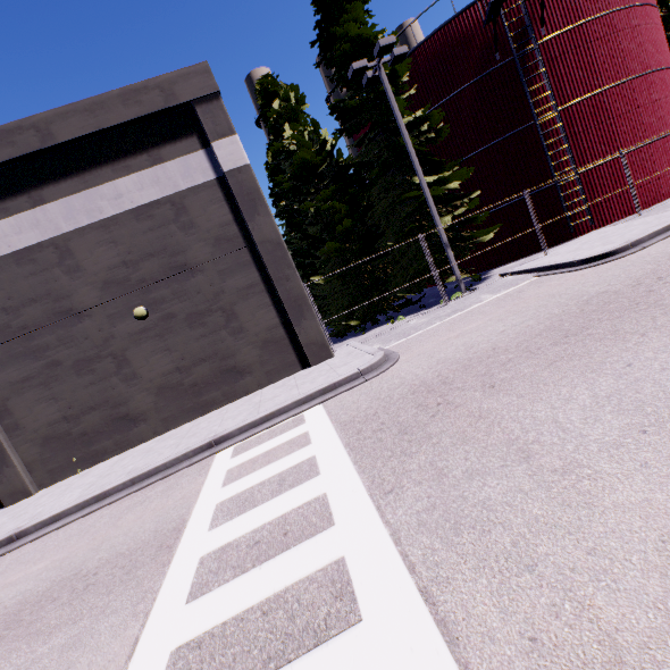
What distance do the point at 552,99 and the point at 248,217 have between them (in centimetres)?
1556

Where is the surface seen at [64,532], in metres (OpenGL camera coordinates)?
(-6.08, -4.44, -8.29)

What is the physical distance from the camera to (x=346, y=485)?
5.10 metres

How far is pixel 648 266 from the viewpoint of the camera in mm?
8978

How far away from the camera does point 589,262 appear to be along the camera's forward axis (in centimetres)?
1171

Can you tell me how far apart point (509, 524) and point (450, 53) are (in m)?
22.1

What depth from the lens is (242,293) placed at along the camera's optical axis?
521 inches

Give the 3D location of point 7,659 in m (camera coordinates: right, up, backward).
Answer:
(-4.07, -4.03, -4.58)

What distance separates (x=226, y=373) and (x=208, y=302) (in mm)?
2607

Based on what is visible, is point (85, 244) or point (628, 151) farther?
point (628, 151)

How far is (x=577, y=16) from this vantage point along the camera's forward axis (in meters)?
16.6

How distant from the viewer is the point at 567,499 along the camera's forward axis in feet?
10.7

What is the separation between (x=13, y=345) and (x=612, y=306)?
55.8ft

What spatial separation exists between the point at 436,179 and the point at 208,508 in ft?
54.7

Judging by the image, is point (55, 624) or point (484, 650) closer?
point (484, 650)

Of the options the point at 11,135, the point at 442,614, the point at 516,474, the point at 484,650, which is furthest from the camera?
the point at 11,135

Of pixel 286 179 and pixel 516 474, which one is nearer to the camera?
pixel 516 474

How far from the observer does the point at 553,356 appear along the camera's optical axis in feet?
20.7

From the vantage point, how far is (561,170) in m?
17.7

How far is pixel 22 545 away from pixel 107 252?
8598mm

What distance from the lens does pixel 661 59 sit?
704 inches

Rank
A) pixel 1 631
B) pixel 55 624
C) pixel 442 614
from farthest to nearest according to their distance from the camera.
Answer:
1. pixel 1 631
2. pixel 55 624
3. pixel 442 614

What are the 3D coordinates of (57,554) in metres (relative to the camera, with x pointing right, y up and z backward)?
(-5.39, -4.28, -7.17)
